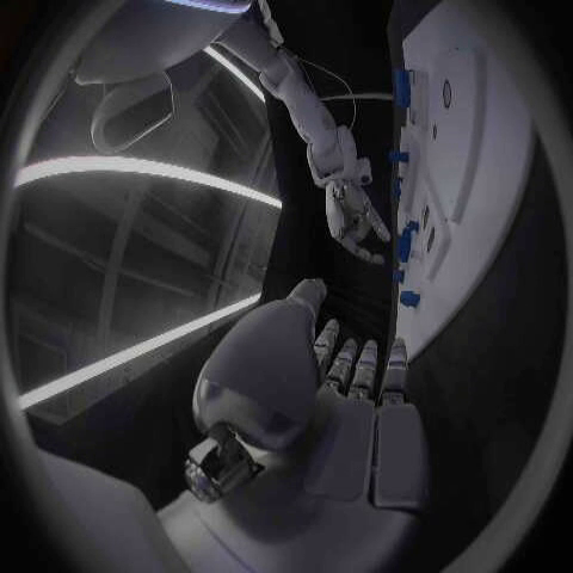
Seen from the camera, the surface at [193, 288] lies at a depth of 2.15 m.
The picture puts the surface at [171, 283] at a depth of 1.86 m.
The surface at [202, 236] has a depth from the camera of 2.11 m.
